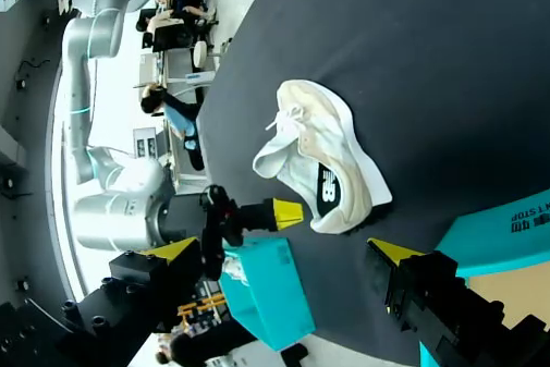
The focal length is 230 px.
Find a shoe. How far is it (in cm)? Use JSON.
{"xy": [315, 155], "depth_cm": 30.6}
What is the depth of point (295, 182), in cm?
35.0
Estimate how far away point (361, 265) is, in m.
0.38
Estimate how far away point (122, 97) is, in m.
2.94
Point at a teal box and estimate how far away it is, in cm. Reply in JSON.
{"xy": [271, 307], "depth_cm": 48.5}
